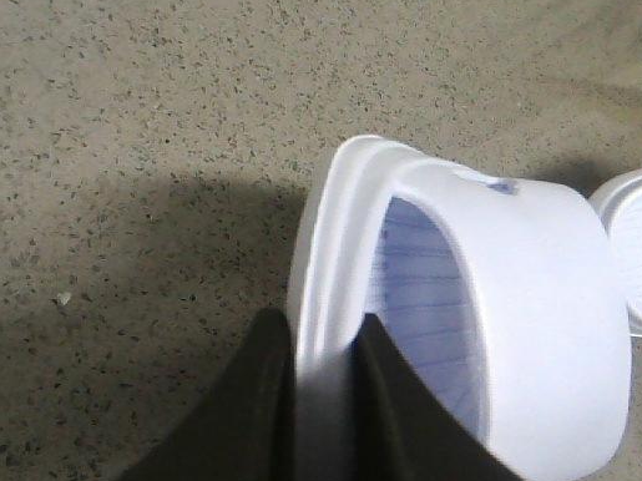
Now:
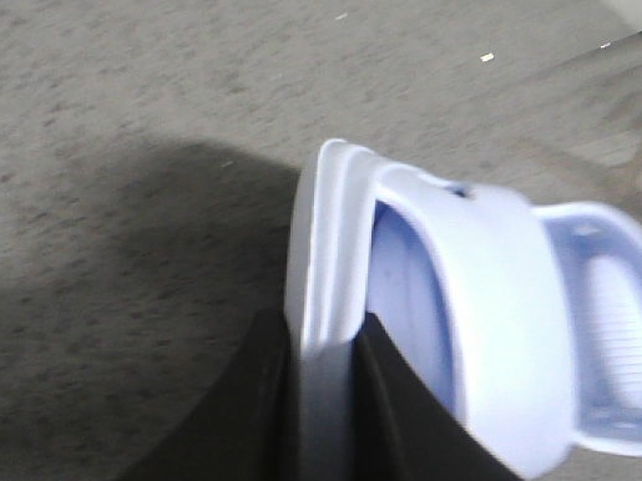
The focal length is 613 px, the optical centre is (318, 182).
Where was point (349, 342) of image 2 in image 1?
moved
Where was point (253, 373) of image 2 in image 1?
on the gripper
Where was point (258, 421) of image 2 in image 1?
on the gripper
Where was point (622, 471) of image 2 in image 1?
out of view
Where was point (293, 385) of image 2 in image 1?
on the gripper
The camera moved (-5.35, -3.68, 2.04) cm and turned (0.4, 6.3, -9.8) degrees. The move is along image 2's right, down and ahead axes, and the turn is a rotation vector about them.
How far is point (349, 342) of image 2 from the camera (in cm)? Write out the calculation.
In image 1: it moved, so can't triangulate
Depth ~ 10.5 cm
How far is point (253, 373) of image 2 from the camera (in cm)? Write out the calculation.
In image 1: it moves with the camera, so can't triangulate
Depth ~ 8.8 cm
